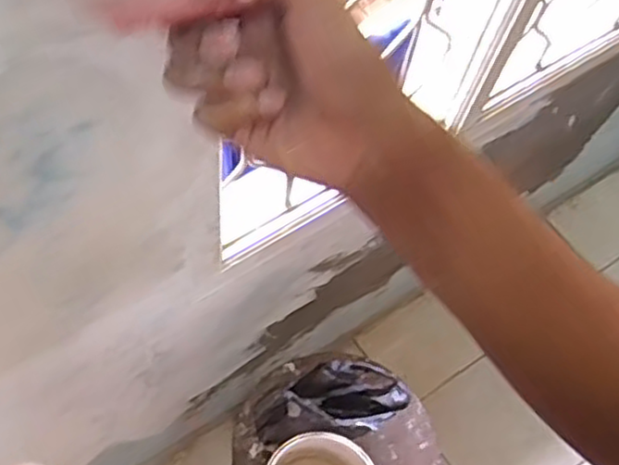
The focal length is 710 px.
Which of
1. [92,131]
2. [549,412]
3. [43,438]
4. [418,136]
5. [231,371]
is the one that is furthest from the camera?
[231,371]

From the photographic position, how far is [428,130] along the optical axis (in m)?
0.334

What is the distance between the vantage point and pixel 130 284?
2.675 ft

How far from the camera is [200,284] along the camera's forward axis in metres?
0.887

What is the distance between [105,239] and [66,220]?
0.254 feet

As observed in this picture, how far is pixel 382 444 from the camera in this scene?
3.703 feet

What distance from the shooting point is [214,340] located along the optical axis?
1079 millimetres

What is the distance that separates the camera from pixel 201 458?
57.42 inches

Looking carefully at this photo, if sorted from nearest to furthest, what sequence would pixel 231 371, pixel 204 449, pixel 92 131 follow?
1. pixel 92 131
2. pixel 231 371
3. pixel 204 449

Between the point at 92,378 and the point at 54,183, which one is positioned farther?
the point at 92,378

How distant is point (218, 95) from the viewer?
32.6cm

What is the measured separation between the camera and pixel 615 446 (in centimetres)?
40.2

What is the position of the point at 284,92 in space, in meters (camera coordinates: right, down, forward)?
(-0.012, -0.064, 0.325)

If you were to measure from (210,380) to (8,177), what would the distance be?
805mm

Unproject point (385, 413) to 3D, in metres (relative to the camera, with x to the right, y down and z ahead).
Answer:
(0.104, 0.252, 0.996)

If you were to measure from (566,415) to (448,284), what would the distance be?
0.349ft

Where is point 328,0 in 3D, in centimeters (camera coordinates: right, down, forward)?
(0.8, -10.2, 31.8)

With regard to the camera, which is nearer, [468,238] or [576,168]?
[468,238]

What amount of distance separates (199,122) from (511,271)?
17.4cm

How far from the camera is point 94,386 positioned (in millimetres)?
988

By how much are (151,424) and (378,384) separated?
44.9cm

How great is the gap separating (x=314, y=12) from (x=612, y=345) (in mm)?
233

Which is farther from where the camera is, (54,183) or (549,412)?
(54,183)
